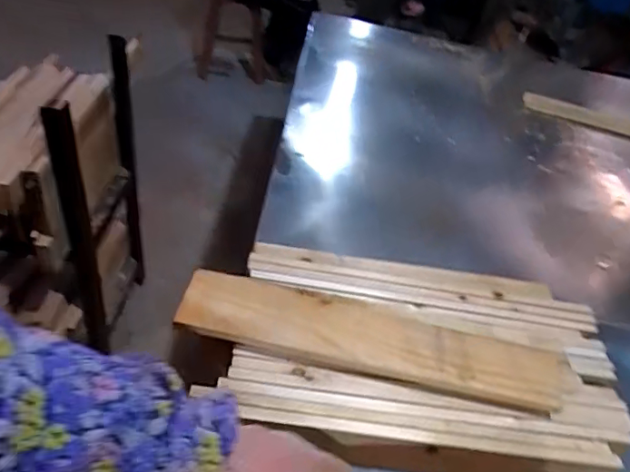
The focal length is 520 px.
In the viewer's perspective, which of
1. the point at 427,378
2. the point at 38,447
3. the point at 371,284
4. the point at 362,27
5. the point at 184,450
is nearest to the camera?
the point at 38,447

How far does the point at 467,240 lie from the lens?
1870mm

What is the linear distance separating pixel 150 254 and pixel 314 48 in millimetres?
848

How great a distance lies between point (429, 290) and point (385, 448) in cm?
23.4

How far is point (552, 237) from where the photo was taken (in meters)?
1.805

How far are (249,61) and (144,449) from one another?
210.0 cm

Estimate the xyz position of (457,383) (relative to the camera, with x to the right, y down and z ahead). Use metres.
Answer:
(0.165, 0.171, 0.603)

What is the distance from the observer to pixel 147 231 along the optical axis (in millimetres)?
1672

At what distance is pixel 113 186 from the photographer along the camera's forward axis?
4.348 feet

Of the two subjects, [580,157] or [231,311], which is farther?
[580,157]

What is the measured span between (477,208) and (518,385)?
1288 mm

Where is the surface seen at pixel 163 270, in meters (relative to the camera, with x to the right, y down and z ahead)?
(-0.513, 0.119, 1.765)

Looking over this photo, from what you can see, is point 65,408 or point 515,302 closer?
point 65,408

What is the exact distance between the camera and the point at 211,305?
1.985 ft

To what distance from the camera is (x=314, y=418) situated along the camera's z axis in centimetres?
57.2

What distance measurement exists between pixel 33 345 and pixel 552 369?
1.899ft

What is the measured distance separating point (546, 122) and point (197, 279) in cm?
142.1

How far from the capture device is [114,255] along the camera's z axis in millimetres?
1467

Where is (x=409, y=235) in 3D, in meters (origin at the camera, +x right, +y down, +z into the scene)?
(0.363, -0.002, 1.987)

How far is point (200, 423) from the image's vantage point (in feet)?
1.390

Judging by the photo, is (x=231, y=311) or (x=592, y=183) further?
(x=592, y=183)

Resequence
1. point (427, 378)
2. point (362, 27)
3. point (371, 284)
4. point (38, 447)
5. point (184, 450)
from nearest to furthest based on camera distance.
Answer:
point (38, 447) < point (184, 450) < point (427, 378) < point (371, 284) < point (362, 27)

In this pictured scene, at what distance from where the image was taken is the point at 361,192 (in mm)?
1970
